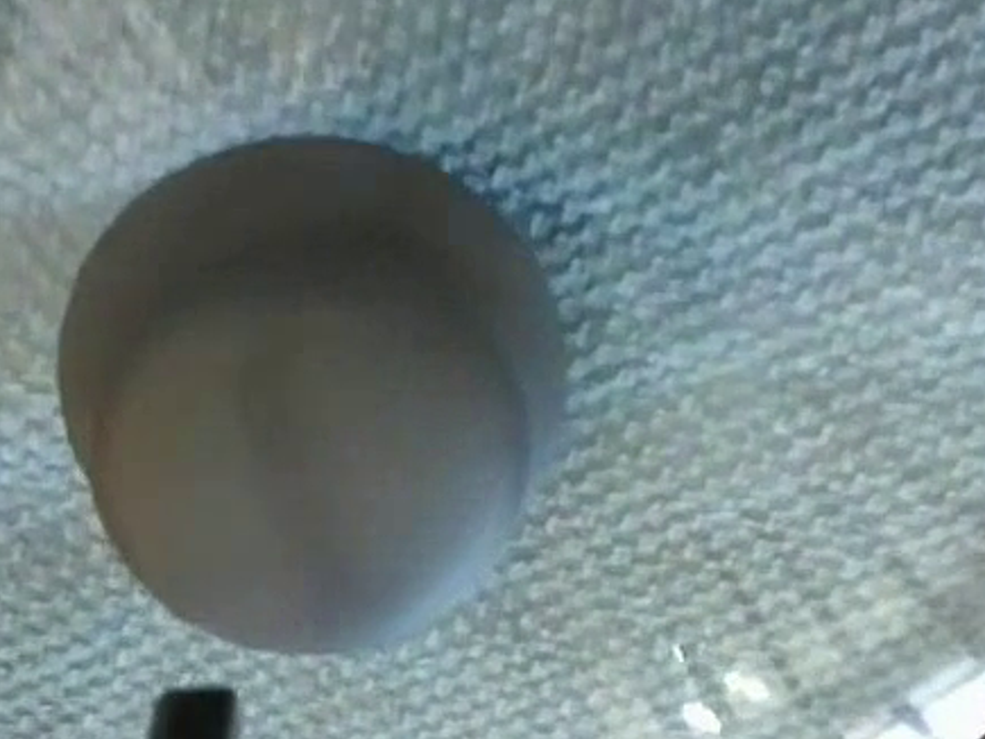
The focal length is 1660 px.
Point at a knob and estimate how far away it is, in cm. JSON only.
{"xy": [315, 406], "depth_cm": 18.6}
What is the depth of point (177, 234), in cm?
19.5
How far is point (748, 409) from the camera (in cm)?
24.7
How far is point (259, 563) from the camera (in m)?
0.194
